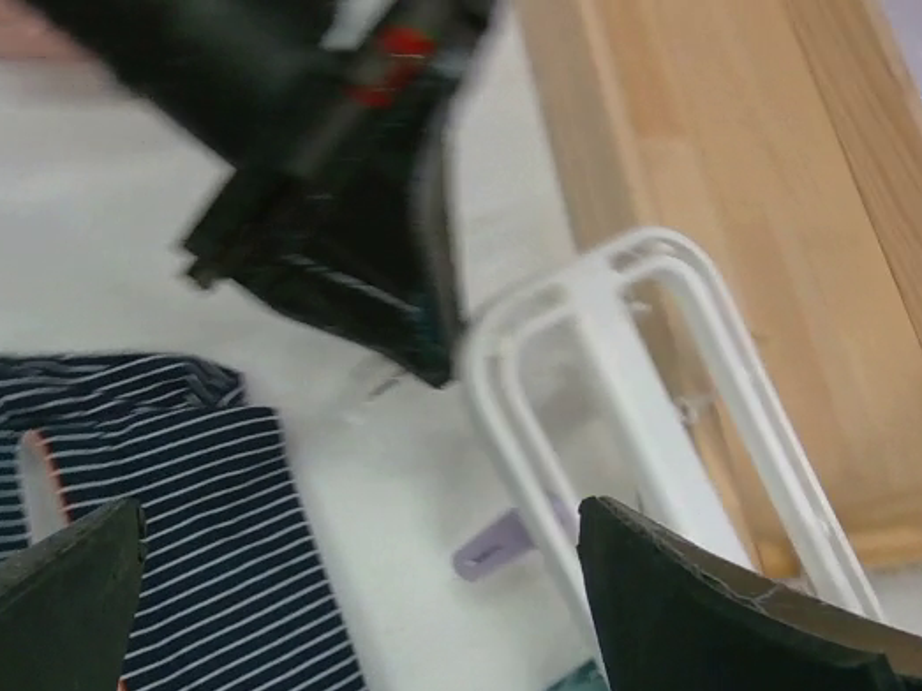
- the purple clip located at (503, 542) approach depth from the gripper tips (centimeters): 9
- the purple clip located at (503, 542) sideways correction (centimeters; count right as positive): 6
